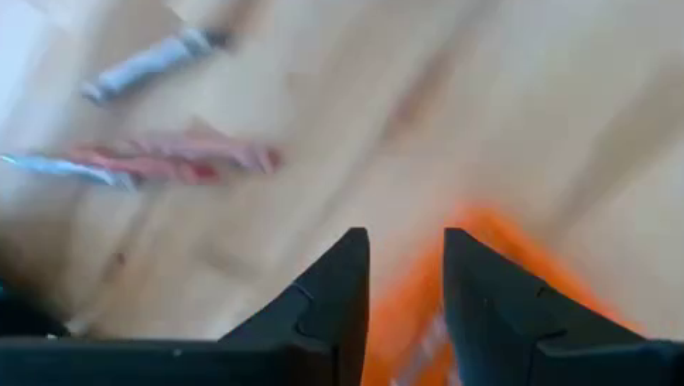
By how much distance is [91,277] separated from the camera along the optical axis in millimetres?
305

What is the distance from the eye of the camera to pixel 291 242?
272 millimetres

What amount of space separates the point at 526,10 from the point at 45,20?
0.271m

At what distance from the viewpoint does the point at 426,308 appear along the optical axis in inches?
10.40

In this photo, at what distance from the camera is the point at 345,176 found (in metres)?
0.257

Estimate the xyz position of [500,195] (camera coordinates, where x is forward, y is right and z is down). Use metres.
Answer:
(0.242, 0.086, 0.001)

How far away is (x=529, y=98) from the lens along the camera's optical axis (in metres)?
0.228

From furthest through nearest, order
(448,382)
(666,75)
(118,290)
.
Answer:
(118,290), (448,382), (666,75)

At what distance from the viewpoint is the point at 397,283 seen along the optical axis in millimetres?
264

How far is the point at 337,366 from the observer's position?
2.37 inches

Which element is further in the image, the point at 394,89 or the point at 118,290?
the point at 118,290

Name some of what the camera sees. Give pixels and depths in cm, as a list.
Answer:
- orange basket (489,228): 24.7 cm

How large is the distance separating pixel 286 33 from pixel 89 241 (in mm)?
182

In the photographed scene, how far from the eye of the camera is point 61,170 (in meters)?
0.288

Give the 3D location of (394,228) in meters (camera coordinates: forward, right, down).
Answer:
(0.258, 0.030, 0.020)

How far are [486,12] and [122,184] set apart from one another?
23.0 centimetres

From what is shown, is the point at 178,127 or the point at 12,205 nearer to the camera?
the point at 178,127

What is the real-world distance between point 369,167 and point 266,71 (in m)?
0.078
